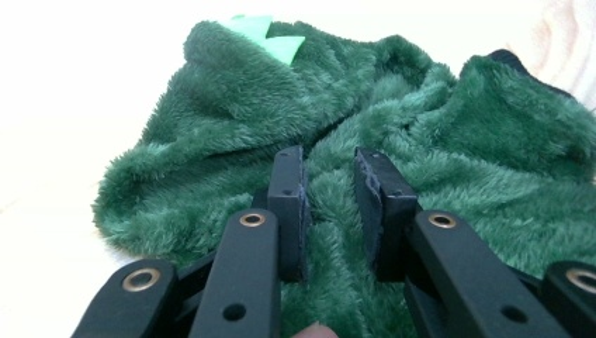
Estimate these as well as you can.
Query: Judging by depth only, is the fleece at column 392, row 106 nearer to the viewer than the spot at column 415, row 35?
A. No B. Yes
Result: B
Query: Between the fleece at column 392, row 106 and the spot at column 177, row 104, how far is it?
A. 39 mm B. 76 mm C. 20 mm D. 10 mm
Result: B
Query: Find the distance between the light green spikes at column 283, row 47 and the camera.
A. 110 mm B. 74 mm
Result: A
